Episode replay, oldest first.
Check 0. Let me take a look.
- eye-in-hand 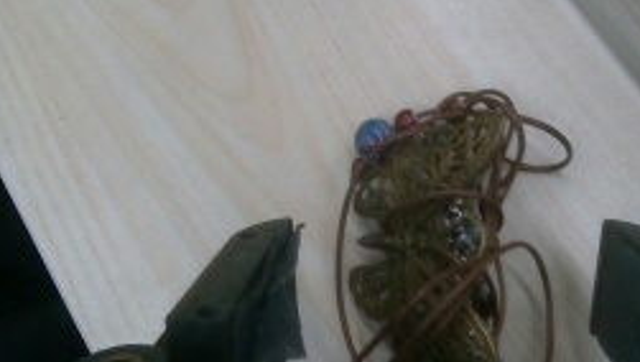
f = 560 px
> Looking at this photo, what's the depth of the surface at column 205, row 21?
About 147mm
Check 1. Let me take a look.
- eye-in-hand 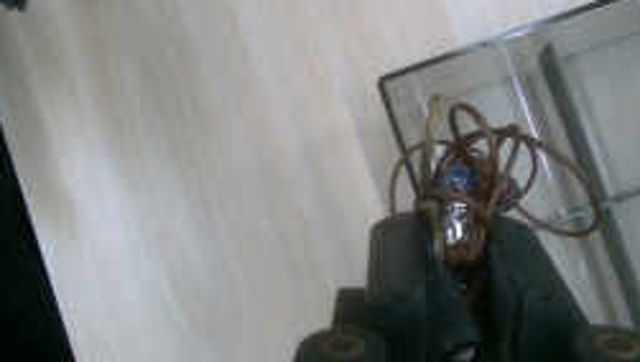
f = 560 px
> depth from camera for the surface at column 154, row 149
About 239mm
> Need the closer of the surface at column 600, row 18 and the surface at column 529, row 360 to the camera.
The surface at column 529, row 360
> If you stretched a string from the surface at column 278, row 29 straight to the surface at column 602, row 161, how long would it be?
About 140mm
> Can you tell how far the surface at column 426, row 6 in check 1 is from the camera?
About 223mm
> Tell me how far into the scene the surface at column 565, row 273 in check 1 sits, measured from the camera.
About 202mm
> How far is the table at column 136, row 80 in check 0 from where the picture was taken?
About 148mm
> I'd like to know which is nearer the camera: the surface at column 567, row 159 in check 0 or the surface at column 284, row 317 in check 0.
The surface at column 284, row 317 in check 0
